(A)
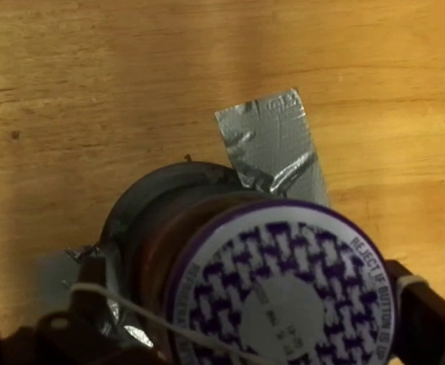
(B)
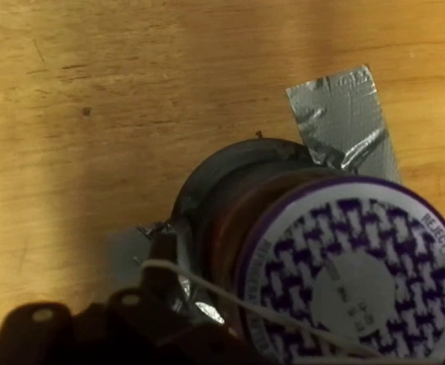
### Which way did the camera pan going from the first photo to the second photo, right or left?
Left

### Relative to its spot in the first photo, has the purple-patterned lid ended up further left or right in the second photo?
Right

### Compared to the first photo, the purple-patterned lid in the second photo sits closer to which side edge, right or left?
Right

